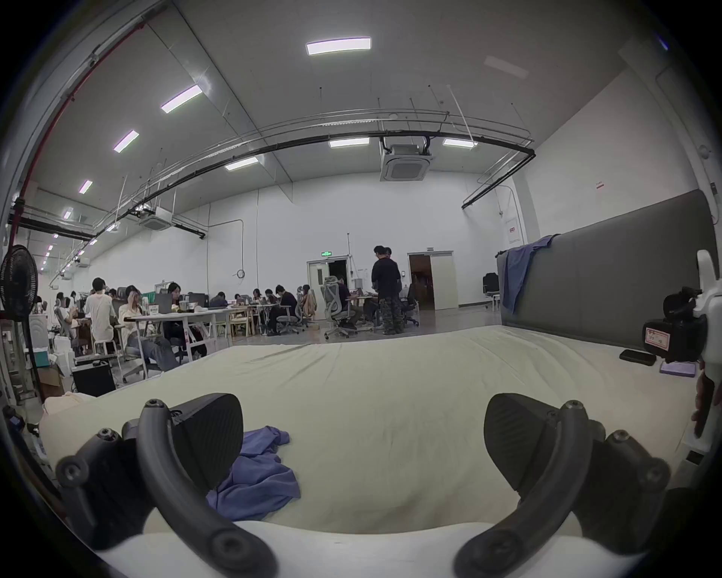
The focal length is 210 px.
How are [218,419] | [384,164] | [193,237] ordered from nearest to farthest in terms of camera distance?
1. [218,419]
2. [384,164]
3. [193,237]

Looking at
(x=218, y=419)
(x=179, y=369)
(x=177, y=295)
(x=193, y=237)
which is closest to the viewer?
(x=218, y=419)

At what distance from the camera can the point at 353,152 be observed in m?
6.059

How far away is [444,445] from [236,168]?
789.3 cm

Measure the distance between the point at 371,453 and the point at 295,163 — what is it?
7.814m

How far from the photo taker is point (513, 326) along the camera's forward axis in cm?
118.1

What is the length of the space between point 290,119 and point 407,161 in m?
3.169

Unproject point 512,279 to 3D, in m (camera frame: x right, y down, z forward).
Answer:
(0.963, -0.068, 1.150)

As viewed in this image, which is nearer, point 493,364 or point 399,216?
point 493,364

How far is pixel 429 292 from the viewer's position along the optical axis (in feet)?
24.596

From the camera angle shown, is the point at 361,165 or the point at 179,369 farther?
the point at 361,165

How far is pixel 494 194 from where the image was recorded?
7260mm

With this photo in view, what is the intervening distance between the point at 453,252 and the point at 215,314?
24.630ft

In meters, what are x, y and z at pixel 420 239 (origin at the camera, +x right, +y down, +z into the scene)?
(2.102, -1.791, 7.341)

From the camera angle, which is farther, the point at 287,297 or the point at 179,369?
the point at 287,297

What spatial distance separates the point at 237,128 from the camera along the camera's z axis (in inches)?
143.99

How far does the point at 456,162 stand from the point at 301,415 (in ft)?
28.559

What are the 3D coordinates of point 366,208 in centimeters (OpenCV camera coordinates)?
(19.7, -291.8, 737.2)

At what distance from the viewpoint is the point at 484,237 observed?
7281mm

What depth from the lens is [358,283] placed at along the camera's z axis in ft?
23.518

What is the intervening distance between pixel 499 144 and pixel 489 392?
199.28 inches

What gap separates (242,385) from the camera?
27.11 inches

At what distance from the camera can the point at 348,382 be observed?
2.357ft
